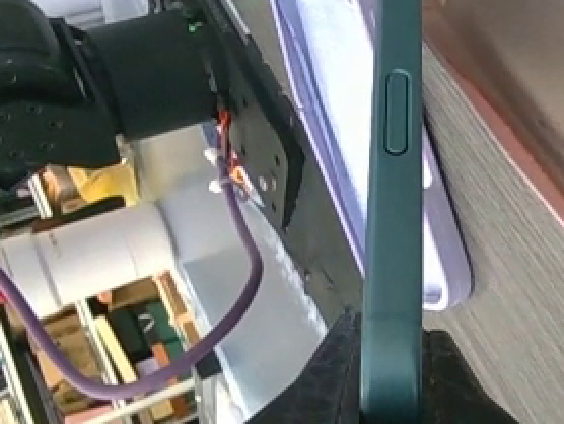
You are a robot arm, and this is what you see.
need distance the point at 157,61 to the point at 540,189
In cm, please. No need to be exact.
27 cm
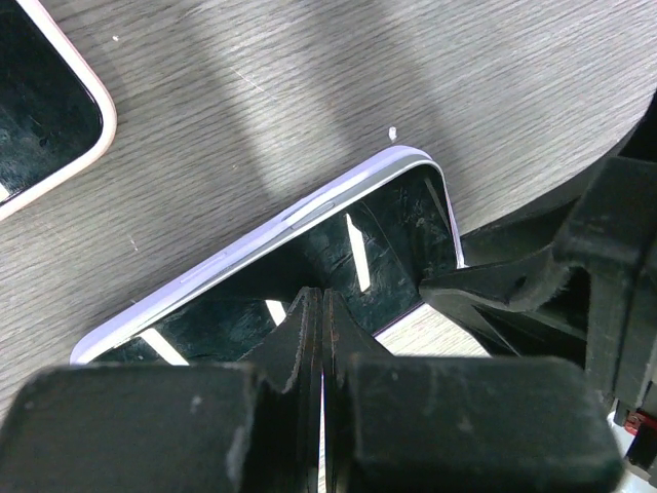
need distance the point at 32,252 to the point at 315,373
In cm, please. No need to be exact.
10 cm
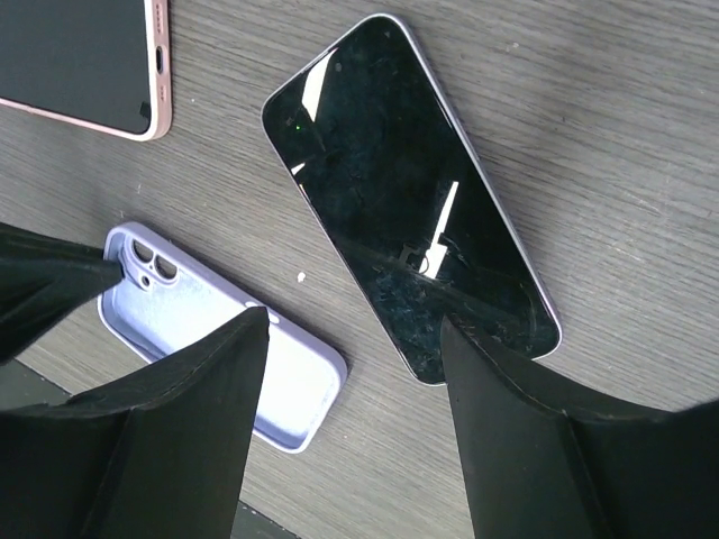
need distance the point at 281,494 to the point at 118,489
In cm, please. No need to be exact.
25 cm
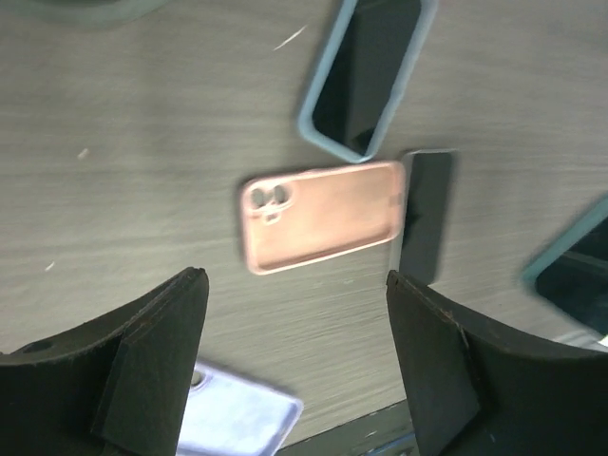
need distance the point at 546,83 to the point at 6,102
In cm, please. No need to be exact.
51 cm
